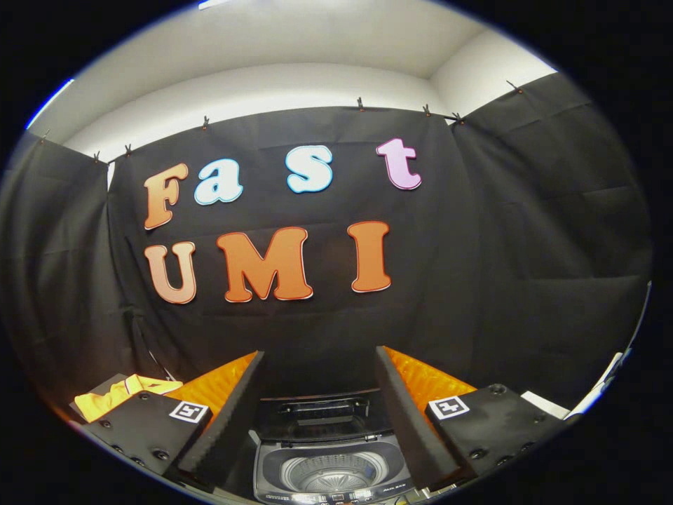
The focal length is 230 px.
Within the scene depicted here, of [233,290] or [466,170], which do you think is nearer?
[233,290]

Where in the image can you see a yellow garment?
[116, 392]

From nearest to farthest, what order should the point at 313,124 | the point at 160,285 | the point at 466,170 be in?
1. the point at 160,285
2. the point at 313,124
3. the point at 466,170

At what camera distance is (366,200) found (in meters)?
0.922

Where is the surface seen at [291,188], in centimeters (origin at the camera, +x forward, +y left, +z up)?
(88.2, 18.2, 30.3)

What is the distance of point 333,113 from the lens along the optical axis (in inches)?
36.55

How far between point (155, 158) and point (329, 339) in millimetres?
1365

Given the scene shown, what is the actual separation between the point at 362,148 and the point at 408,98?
703 mm

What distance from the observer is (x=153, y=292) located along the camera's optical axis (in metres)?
0.796

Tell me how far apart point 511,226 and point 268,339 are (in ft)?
4.192

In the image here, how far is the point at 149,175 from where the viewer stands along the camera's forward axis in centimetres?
78.7

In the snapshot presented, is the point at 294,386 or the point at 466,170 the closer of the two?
the point at 294,386

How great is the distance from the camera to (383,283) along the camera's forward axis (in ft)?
3.028

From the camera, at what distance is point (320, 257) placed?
894 millimetres

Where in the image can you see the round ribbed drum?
[334,474]

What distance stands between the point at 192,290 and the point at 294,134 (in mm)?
929

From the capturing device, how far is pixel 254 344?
86.3 cm

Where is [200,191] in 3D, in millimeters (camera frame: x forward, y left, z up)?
(829, 590, 312)

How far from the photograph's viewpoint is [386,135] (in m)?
0.956
